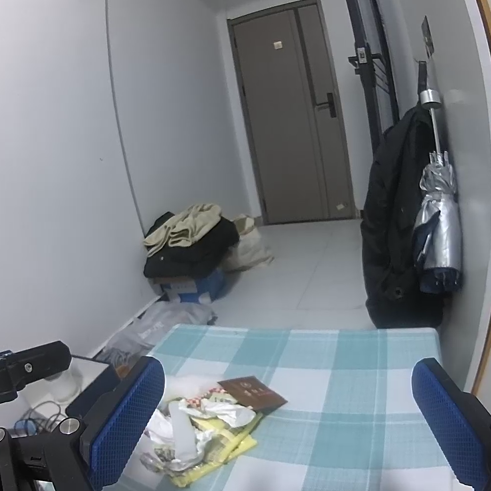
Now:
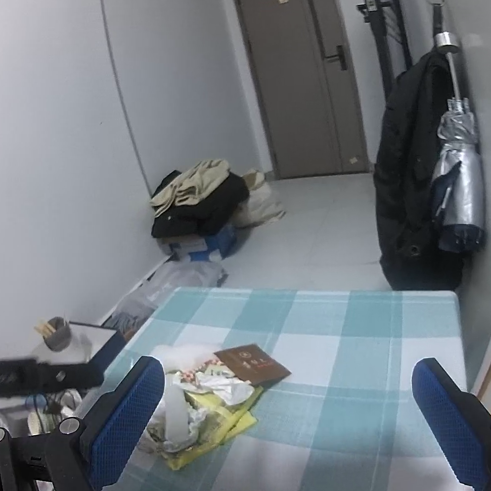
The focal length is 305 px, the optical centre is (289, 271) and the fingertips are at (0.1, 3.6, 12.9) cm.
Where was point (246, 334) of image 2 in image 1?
[245, 367]
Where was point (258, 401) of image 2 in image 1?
[258, 426]
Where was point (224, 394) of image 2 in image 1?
[228, 418]
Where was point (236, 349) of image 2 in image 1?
[237, 380]
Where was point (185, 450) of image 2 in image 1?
[191, 468]
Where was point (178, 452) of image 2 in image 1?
[185, 470]
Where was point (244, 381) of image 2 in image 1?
[246, 407]
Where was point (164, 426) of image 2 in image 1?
[172, 447]
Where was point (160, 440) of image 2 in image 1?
[167, 460]
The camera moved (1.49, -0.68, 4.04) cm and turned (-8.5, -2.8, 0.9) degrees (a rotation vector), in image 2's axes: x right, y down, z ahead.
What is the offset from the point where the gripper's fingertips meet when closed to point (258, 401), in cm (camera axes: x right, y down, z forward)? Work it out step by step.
Match in image 1: (258, 426)
Lens distortion: too large to triangulate
Depth by eye ≈ 28.6 cm
Right of the camera ≈ -3.1 cm
Down from the camera ≈ 13.0 cm
Offset = (right, down, depth) - fingertips = (-3.1, 13.0, 28.6) - (0.1, 3.6, 12.9) = (-3.2, 9.4, 15.7) cm
Is that point where the fingertips would close? no
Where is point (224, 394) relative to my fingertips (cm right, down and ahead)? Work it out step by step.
Match in image 1: (228, 418)
Lens distortion: too large to triangulate
Depth by eye ≈ 26.4 cm
Right of the camera ≈ -6.1 cm
Down from the camera ≈ 11.5 cm
Offset = (right, down, depth) - fingertips = (-6.1, 11.5, 26.4) - (0.1, 3.6, 12.9) = (-6.2, 7.9, 13.5) cm
Is that point where the fingertips would close? no
